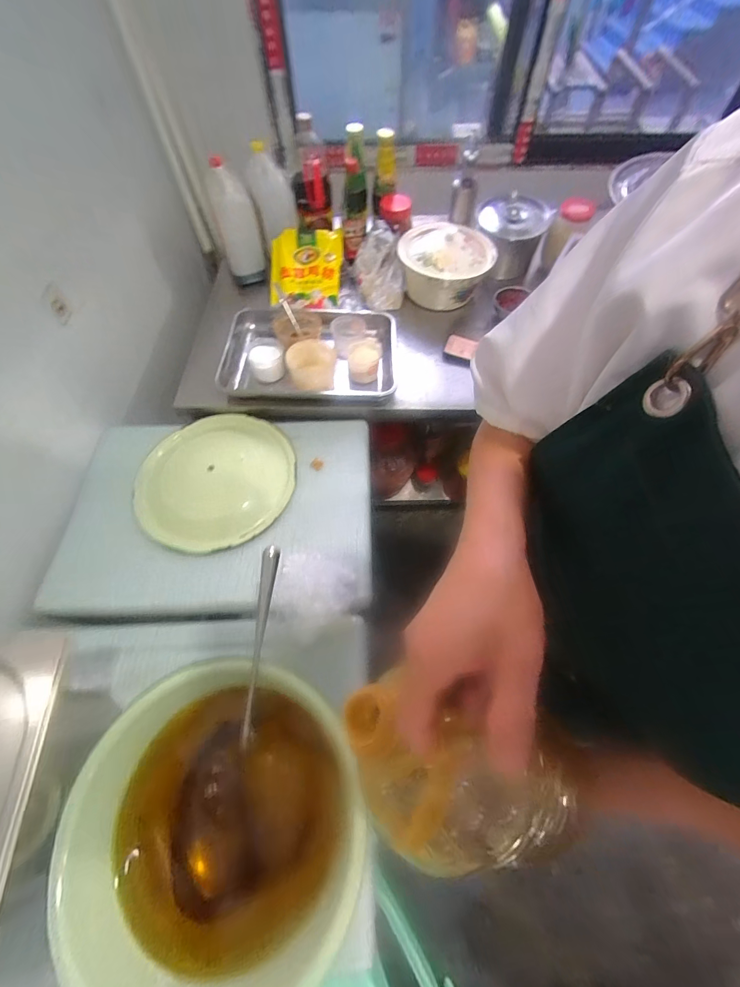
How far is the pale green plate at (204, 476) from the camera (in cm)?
73.3
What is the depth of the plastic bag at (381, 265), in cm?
92.2
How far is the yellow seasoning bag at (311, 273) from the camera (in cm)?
92.2
